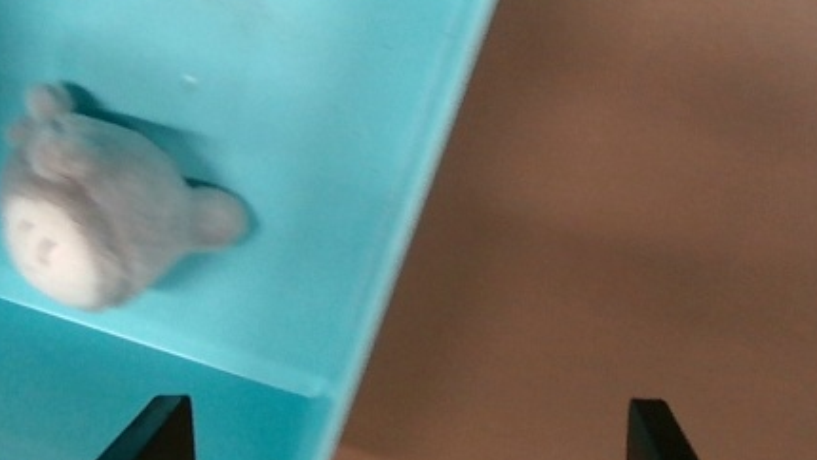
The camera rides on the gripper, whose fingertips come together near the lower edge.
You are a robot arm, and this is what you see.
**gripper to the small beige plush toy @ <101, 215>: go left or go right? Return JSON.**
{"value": "left"}

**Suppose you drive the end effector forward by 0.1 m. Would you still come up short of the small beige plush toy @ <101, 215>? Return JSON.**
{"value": true}

